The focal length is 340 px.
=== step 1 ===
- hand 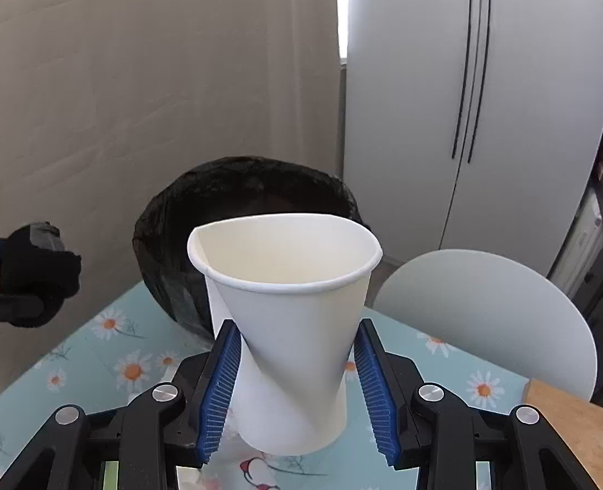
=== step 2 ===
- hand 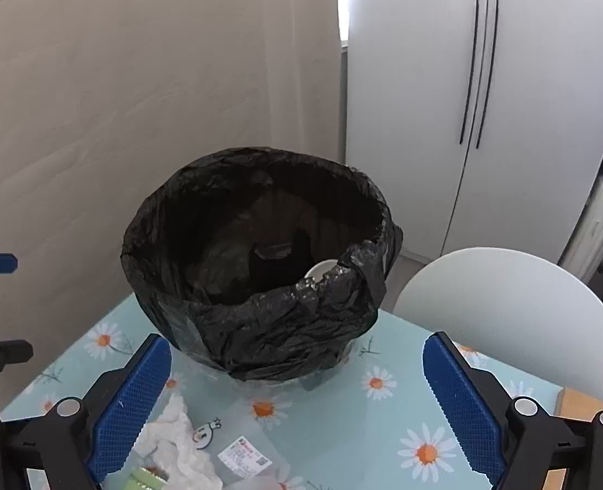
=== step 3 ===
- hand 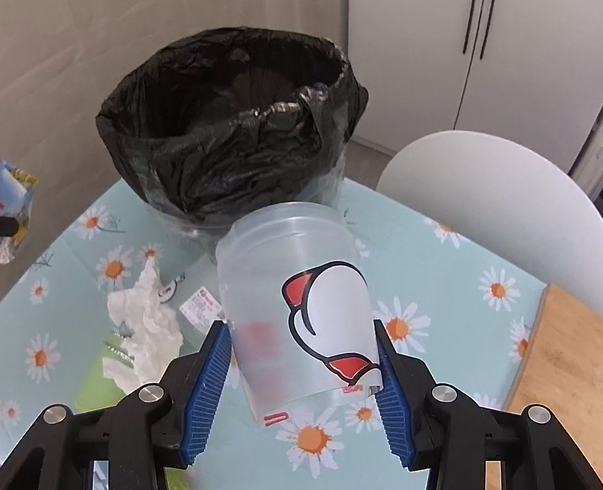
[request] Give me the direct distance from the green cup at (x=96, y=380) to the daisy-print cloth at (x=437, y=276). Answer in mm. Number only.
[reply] 371
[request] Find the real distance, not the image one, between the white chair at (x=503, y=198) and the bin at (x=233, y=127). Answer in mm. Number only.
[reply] 367
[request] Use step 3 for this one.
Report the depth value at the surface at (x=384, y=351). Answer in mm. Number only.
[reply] 105
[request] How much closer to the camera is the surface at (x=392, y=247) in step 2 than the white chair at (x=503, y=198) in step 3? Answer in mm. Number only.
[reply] 113
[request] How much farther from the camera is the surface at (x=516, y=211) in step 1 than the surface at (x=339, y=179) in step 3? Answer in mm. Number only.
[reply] 745
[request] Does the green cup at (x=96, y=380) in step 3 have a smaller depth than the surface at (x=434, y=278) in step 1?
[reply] Yes
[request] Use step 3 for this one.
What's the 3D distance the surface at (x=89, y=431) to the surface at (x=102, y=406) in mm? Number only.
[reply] 254
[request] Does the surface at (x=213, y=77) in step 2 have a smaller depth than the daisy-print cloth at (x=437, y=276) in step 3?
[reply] No
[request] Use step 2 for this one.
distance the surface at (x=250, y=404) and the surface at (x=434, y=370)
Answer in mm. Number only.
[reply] 290
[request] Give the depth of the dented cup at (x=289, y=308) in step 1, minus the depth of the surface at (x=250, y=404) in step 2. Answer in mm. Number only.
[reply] -246
